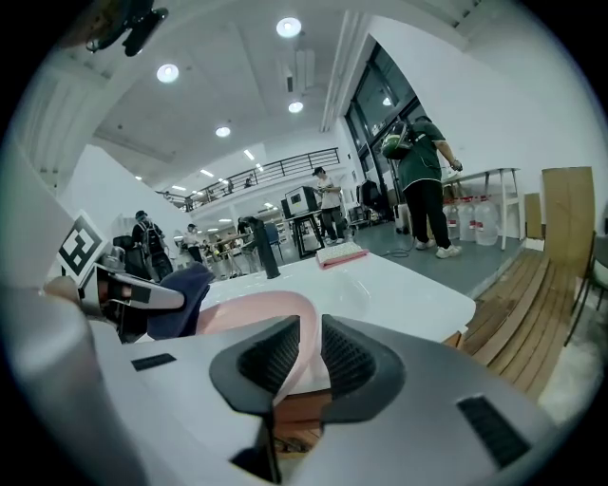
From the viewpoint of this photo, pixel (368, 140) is 378.3 cm away.
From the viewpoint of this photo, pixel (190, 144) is 404.8 cm away.
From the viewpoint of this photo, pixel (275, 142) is 517.5 cm away.
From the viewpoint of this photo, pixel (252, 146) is 505.7 cm away.
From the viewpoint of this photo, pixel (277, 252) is 355.3 cm away.
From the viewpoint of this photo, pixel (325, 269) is 39.5 cm away.
